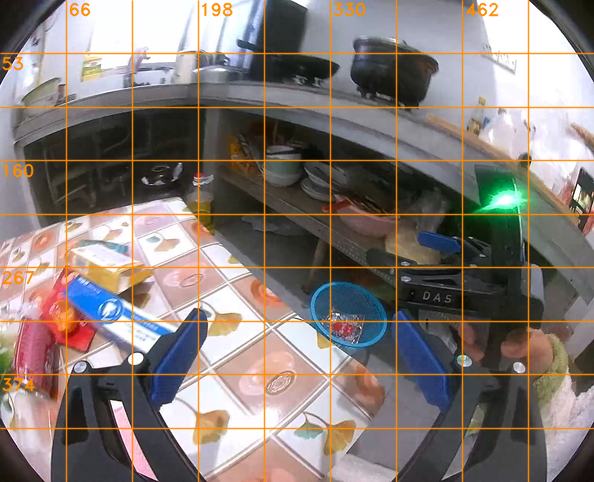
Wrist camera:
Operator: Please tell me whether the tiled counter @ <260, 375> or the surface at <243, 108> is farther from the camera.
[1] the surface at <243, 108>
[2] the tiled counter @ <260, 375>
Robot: [1] the surface at <243, 108>
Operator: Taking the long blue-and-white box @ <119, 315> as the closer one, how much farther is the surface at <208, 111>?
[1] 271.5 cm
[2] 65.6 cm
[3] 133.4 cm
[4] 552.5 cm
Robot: [2] 65.6 cm
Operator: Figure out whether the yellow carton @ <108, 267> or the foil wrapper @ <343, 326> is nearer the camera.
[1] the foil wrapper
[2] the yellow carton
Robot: [2] the yellow carton
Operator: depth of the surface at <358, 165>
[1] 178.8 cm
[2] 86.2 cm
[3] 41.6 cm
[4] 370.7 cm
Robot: [2] 86.2 cm
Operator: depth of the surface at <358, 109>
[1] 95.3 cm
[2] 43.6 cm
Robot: [2] 43.6 cm
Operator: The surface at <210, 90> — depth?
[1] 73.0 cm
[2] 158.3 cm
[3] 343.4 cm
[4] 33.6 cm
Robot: [1] 73.0 cm
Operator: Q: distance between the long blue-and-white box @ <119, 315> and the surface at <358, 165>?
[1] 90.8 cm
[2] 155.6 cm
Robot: [1] 90.8 cm
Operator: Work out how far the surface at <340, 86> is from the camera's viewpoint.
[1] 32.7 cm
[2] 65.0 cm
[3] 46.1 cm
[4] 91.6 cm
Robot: [4] 91.6 cm
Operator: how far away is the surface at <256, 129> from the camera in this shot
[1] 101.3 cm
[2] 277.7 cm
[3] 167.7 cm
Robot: [1] 101.3 cm
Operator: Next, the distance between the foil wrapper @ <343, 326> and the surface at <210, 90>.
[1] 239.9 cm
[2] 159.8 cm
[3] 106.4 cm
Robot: [3] 106.4 cm
